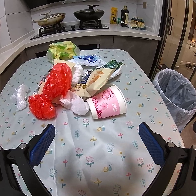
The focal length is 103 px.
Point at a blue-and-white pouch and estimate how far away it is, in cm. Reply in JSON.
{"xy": [89, 59], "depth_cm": 41.6}
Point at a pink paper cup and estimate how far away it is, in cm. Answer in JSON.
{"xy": [107, 104], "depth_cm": 23.3}
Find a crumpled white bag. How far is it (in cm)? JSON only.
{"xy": [77, 104], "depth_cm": 25.4}
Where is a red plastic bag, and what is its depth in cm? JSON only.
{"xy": [52, 92], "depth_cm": 22.3}
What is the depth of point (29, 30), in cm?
88.4
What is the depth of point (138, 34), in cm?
76.1
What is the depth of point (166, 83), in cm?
44.8
